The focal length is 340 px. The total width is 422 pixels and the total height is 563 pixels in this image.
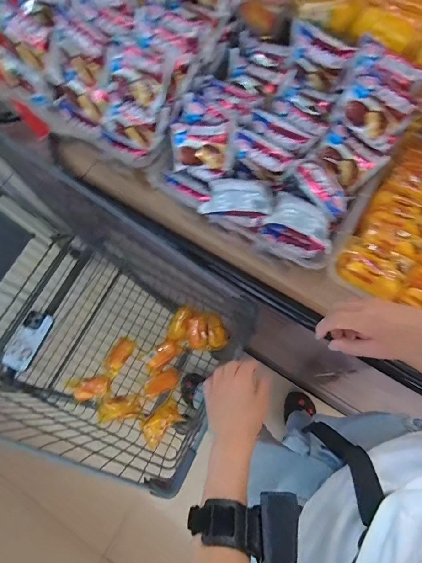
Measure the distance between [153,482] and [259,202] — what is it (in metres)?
0.481

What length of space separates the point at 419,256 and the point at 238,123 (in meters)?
0.320

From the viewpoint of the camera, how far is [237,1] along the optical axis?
523mm

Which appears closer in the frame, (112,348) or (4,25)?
(4,25)

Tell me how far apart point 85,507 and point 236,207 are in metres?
1.184

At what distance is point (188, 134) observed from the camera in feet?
1.620

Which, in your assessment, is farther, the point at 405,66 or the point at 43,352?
the point at 43,352

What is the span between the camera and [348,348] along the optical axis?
0.385m

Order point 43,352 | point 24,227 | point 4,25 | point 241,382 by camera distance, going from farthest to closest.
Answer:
point 43,352, point 24,227, point 4,25, point 241,382

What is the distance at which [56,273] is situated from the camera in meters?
0.905

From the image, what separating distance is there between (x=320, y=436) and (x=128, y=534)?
984 mm

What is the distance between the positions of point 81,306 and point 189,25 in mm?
675

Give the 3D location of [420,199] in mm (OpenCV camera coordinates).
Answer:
(315, -124, 510)

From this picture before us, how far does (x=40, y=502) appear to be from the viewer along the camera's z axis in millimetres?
1110

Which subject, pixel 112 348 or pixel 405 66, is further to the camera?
pixel 112 348

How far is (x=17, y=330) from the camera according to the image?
2.783ft

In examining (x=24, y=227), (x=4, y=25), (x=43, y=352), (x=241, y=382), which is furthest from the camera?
(x=43, y=352)

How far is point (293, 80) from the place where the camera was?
527 millimetres

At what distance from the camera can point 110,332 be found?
2.852 feet

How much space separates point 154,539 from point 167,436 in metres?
0.576

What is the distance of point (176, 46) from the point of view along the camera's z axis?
475 millimetres

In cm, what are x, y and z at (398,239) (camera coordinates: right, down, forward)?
(26.9, -6.0, 48.7)

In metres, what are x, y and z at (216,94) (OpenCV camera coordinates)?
(0.008, -0.279, 0.506)
